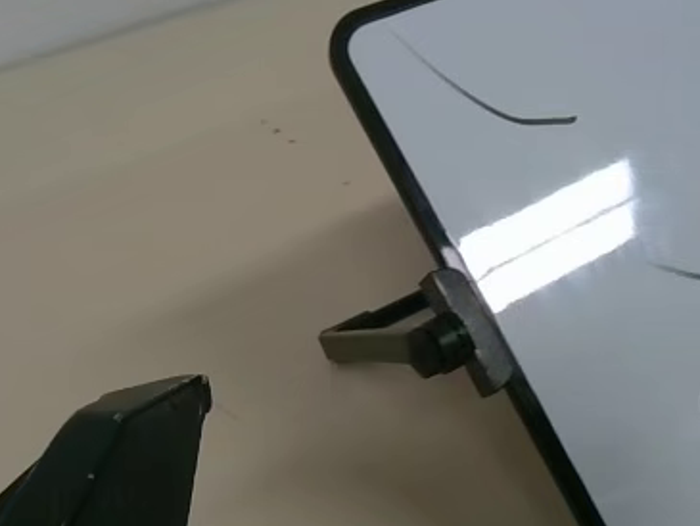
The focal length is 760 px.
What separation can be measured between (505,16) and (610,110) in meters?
0.041

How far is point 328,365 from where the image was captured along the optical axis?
0.299m

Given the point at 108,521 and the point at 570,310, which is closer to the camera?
the point at 108,521

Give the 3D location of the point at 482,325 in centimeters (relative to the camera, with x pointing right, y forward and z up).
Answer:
(3.3, 18.5, -1.6)

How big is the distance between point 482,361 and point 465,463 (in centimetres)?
8.1

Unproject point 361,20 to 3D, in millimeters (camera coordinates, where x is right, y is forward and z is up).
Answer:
(4, 214, 66)

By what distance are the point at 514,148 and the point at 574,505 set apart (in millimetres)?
96

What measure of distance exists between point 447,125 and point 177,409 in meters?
0.137

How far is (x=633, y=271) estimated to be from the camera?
0.201 meters

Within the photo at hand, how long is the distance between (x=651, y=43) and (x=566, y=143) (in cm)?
4.8

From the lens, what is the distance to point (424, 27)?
21.7cm

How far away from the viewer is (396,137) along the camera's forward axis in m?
0.203

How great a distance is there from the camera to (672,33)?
0.232m

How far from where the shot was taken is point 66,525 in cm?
6.3

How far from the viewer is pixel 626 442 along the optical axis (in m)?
0.183

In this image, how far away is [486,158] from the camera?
20.6cm

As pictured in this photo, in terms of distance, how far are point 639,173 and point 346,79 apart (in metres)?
0.086

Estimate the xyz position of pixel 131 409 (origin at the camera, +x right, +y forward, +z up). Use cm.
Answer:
(-2.3, 8.0, -1.6)

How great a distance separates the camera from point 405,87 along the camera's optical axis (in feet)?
0.686
